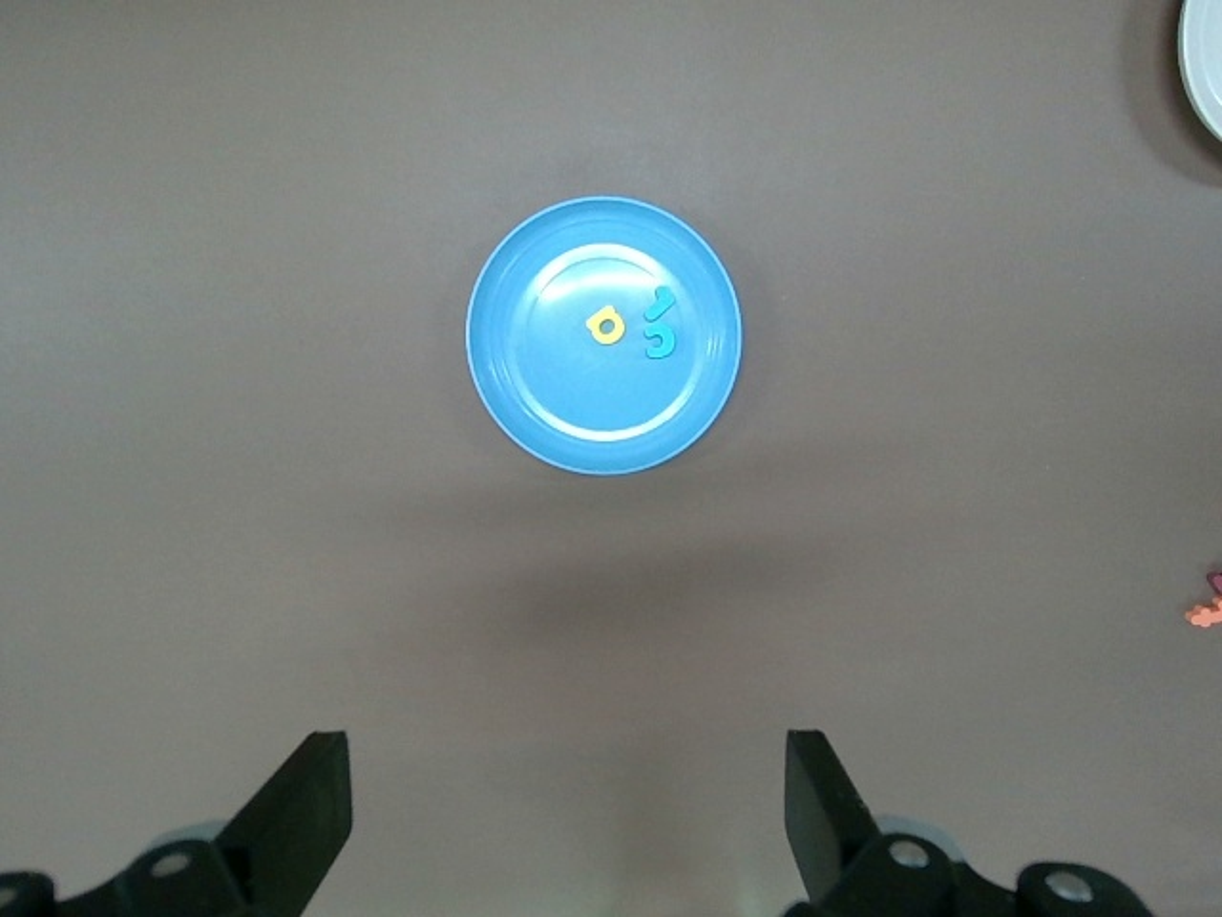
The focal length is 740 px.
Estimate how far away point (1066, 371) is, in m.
0.56
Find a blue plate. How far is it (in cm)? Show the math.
Location: (604, 325)
Opposite edges: (603, 197), (603, 474)
Size in pixels = 474 - 197 = 277 px
True size ≈ 19.7 cm
Distance = focal length × true size / size in pixels = 740 × 19.7 / 277 = 52.6 cm
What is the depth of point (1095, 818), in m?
0.63
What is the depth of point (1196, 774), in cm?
62.2
